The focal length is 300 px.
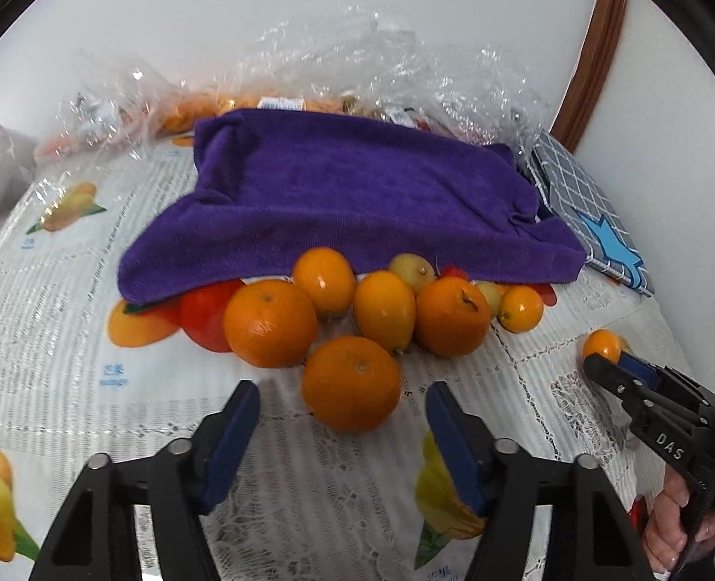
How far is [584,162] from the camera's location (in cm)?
53.4

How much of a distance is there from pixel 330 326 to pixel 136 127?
0.942ft

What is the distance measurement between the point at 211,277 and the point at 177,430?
84 mm

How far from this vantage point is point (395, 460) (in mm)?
117

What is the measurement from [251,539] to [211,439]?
51 millimetres

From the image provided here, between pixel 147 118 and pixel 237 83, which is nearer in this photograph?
pixel 147 118

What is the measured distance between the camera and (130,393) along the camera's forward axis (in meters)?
0.10

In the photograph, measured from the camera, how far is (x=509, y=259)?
0.20m

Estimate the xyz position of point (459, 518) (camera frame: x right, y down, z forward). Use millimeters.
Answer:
(46, 96, 98)

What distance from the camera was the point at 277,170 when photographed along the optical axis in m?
0.24

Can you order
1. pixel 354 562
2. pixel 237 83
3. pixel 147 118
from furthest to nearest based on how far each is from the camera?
1. pixel 237 83
2. pixel 147 118
3. pixel 354 562

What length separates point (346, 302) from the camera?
14.8 cm

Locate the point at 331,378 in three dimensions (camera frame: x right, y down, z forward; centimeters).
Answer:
(-1.0, 3.2, 10.8)

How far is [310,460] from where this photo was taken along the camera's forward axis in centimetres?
11.0

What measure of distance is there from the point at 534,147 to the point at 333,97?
1.006ft

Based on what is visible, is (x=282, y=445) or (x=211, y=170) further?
(x=211, y=170)

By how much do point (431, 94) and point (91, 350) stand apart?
47.9cm

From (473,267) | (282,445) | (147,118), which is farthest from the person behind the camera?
(147,118)

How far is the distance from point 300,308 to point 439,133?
348 millimetres

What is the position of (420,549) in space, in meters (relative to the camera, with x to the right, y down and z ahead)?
(0.027, 0.103, 0.087)

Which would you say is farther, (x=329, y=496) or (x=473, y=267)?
(x=473, y=267)

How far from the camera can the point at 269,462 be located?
0.10 metres

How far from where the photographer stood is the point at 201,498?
0.05 m
